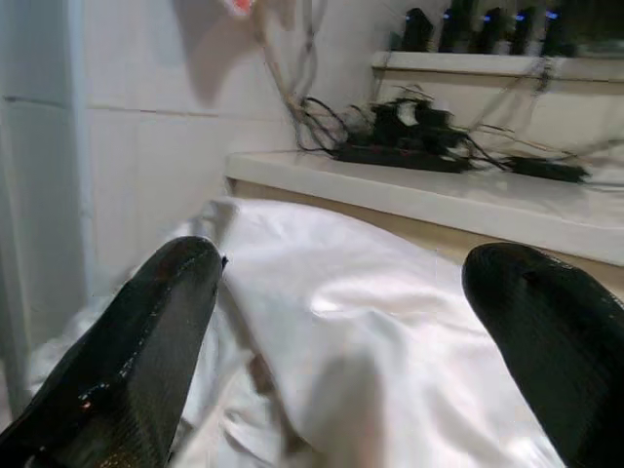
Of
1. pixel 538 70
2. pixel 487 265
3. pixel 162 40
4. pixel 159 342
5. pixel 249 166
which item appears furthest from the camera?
pixel 538 70

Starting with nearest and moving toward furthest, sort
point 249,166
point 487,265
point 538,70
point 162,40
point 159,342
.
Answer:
1. point 159,342
2. point 487,265
3. point 162,40
4. point 249,166
5. point 538,70

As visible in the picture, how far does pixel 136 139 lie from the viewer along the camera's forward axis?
430mm

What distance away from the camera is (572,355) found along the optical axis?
66 mm

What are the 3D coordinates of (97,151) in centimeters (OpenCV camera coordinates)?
(-21.6, -7.8, 39.8)

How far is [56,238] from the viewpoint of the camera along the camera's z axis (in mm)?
434

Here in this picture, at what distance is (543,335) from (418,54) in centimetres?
88.5

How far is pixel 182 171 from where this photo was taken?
49.4 centimetres

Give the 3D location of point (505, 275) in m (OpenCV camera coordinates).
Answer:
(0.042, 0.010, 0.085)

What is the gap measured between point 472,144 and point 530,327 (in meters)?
0.769

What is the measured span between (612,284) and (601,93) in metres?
0.613

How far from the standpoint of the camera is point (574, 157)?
2.677 feet

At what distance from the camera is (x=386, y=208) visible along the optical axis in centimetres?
47.5

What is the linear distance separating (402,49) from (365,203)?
541 mm

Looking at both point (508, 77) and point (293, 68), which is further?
point (508, 77)

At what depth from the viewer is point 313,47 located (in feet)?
2.234

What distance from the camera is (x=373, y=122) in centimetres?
86.0

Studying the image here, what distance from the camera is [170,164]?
475mm

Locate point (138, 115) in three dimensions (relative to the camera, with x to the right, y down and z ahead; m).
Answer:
(-0.185, -0.122, 0.423)

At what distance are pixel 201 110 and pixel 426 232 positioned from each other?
0.314 meters

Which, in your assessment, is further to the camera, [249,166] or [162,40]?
[249,166]

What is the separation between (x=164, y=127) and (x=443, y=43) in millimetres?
662
